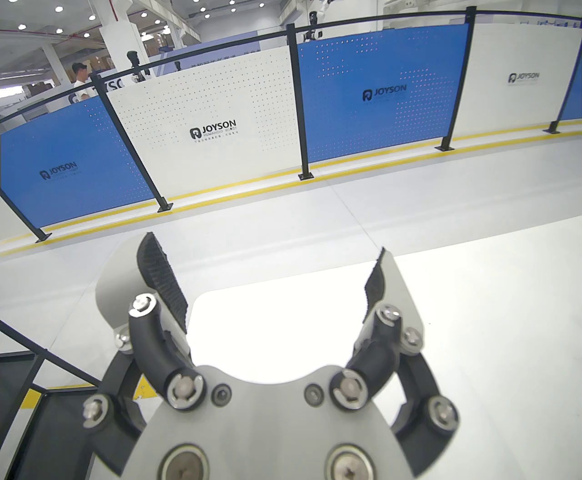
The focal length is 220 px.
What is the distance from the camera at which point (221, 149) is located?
192.1cm

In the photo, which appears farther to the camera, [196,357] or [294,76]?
[294,76]

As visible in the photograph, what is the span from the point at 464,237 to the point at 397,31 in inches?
62.21

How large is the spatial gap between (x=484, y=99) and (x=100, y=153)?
3.515 metres

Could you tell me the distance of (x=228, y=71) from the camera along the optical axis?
1569 mm

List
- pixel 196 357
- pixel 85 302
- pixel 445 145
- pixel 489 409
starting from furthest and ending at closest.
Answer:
pixel 445 145, pixel 85 302, pixel 196 357, pixel 489 409

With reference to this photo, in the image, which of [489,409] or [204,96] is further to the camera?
[204,96]

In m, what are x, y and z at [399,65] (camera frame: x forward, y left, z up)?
(1.635, -0.989, 1.411)

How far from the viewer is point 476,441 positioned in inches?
8.96

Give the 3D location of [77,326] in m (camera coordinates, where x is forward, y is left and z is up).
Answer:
(1.289, 1.245, -0.525)

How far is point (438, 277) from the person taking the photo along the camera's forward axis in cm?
41.1

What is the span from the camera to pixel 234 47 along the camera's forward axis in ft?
4.892

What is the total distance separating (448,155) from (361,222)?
4.215ft

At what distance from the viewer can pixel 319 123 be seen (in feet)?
6.081

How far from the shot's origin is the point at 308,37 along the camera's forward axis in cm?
151.6

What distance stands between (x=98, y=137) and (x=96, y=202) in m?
0.653

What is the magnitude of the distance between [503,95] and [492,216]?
1.536 m

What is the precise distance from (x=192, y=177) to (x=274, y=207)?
890mm

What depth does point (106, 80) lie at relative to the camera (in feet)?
4.949

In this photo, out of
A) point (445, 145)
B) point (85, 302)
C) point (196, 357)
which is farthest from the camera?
point (445, 145)

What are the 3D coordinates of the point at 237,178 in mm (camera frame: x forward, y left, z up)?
(2111, 374, 624)

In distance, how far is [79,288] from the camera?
155.2 centimetres

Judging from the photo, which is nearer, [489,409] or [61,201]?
[489,409]
